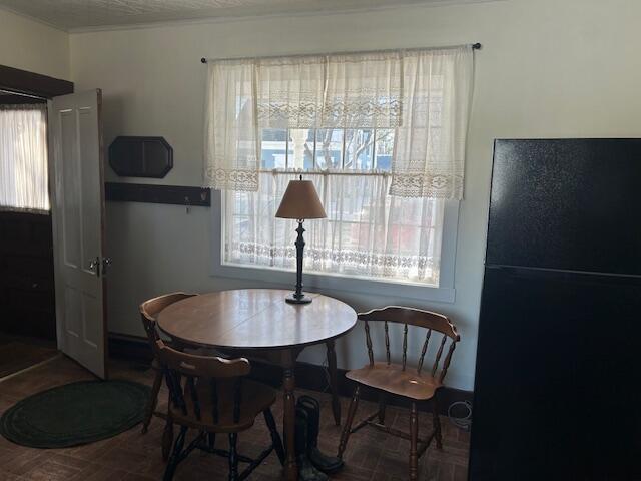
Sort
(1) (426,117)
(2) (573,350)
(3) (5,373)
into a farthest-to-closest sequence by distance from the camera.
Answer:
(3) (5,373)
(1) (426,117)
(2) (573,350)

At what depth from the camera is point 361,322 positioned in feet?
10.3

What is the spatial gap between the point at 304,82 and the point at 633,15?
1809mm

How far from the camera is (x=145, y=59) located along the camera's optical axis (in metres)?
3.44

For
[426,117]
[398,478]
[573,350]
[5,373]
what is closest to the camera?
[573,350]

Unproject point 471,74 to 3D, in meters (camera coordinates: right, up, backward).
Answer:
(0.86, 0.94, -2.70)

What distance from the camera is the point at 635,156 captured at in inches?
66.6

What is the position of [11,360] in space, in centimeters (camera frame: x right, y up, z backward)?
(-238, -92, -365)

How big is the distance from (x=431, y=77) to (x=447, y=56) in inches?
5.6

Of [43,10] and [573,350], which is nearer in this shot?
[573,350]

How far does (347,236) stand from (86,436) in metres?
1.91

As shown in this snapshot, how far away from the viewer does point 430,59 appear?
276 cm

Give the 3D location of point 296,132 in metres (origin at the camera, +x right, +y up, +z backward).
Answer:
(-0.15, 0.70, -3.10)

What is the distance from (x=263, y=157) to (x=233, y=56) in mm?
707

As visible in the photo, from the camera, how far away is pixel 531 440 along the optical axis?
1936 millimetres

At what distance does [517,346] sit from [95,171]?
2.76m

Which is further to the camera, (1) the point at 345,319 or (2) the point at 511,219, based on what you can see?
(1) the point at 345,319

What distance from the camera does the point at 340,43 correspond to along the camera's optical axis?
116 inches

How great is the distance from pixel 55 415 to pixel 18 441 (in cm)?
28

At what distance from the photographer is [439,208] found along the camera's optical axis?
2896mm

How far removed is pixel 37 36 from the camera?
3369 mm

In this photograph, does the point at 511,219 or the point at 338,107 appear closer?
the point at 511,219

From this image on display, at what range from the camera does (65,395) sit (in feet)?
10.2
